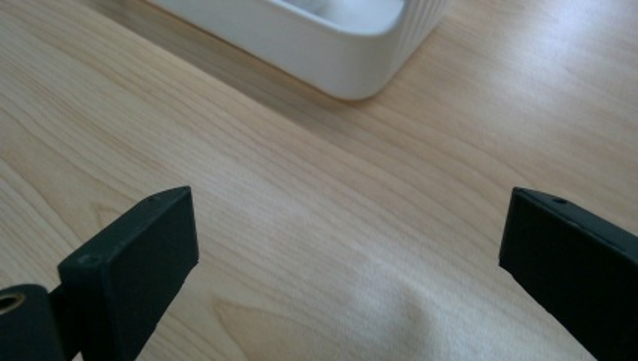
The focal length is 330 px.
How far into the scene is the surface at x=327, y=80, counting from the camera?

6.5 in.

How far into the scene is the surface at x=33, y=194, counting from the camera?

5.8 in.

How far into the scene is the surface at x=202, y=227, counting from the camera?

5.6 in.

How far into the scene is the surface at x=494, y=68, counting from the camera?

8.0 in.

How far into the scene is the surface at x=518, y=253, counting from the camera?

3.4 in.

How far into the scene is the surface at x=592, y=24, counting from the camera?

9.1 in.

